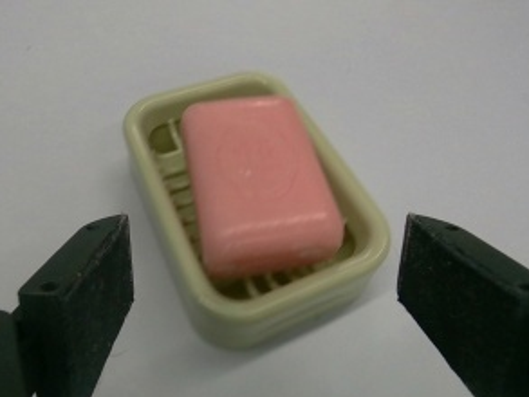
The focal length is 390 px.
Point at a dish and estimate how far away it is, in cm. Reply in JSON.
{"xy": [266, 320], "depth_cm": 14.2}
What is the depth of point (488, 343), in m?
0.073
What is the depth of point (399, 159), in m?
0.216
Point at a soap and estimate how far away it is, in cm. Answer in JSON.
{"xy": [260, 184], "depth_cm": 15.0}
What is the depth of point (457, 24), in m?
0.286
